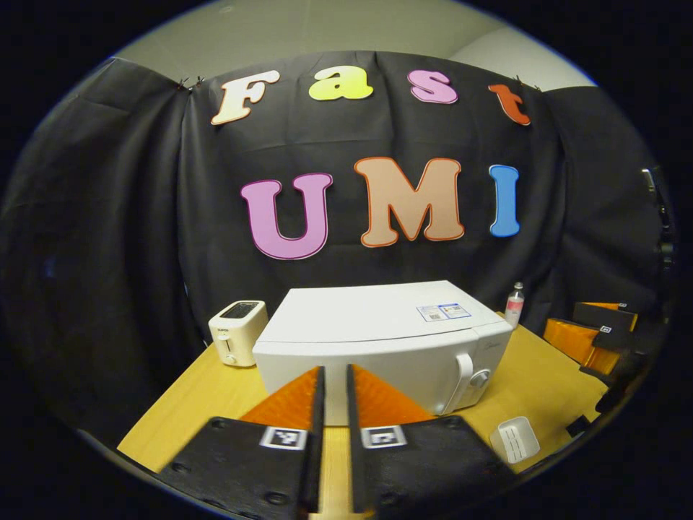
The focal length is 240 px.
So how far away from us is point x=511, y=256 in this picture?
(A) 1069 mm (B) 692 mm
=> (B)
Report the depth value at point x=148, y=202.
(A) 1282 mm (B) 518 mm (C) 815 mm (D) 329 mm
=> (B)
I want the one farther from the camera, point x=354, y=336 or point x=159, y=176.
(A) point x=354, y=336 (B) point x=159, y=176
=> (B)
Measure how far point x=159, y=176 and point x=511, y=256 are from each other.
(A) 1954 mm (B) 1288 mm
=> (B)
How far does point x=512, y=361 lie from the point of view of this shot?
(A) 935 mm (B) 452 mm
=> (B)
